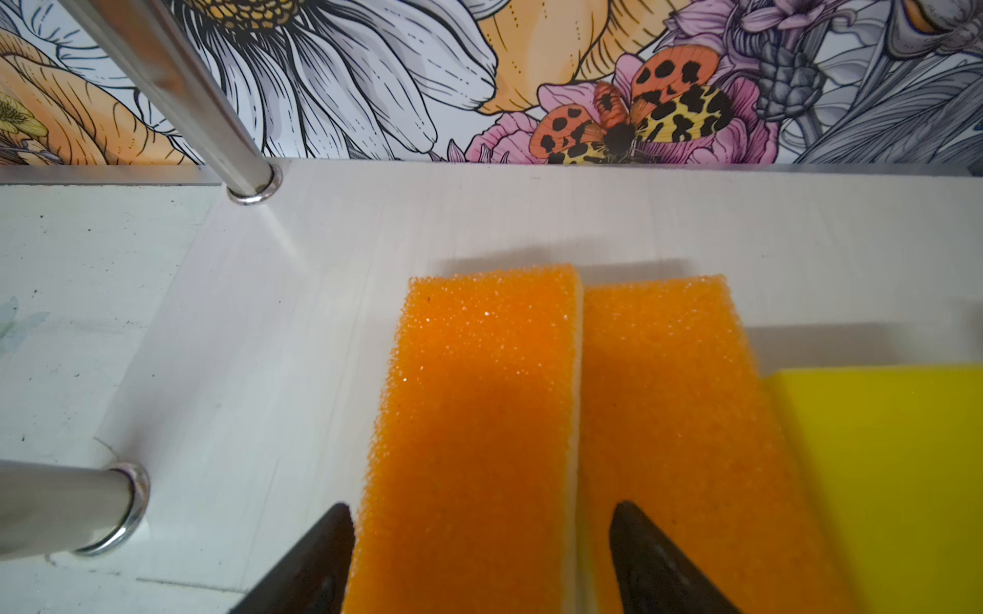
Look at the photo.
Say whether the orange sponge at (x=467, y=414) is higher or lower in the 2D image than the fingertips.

higher

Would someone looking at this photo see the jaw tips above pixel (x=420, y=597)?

yes

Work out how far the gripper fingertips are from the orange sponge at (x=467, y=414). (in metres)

roughly 0.030 m

